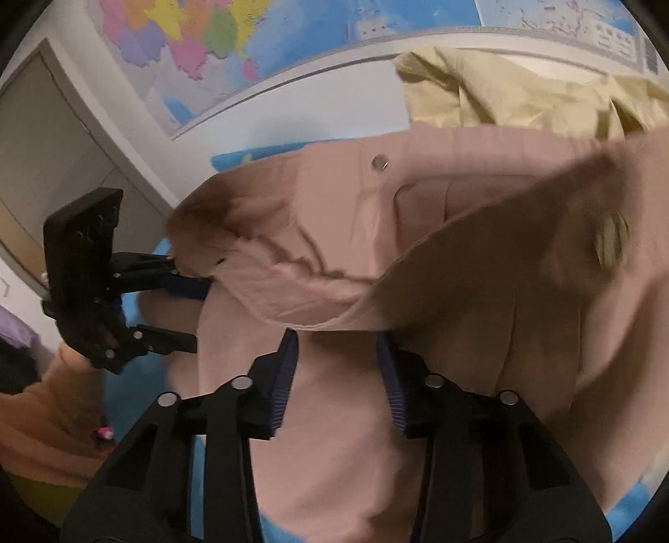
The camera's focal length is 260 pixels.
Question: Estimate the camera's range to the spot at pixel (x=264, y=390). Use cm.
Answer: 7.1 cm

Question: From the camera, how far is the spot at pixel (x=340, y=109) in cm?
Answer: 24.3 cm

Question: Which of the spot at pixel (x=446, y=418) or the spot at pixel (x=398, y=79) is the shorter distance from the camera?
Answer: the spot at pixel (x=446, y=418)

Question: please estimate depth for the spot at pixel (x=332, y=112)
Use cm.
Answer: 25.2 cm

